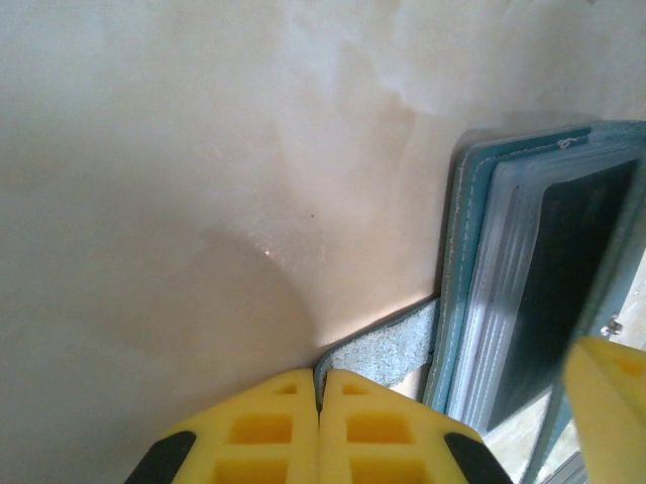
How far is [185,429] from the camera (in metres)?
0.067

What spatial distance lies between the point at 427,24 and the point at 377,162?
27 millimetres

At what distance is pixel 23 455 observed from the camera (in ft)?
0.206

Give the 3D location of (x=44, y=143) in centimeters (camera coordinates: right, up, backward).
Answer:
(-3.4, 1.3, -4.9)

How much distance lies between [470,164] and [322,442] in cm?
6.7

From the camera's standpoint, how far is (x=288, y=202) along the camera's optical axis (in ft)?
0.238

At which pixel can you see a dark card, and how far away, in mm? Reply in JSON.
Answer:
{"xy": [570, 272], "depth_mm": 129}

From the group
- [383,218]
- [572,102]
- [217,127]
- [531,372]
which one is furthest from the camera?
[531,372]

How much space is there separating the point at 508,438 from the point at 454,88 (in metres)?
0.176

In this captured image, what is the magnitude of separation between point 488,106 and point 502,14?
19 millimetres

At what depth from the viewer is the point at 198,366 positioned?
0.246 feet

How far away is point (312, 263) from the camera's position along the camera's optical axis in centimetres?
8.1

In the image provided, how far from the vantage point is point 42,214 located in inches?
2.05

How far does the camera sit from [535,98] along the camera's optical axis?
0.102 metres

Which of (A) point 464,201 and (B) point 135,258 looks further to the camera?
(A) point 464,201

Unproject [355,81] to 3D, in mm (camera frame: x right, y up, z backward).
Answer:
(7, 29, -71)

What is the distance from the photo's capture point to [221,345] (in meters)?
0.076
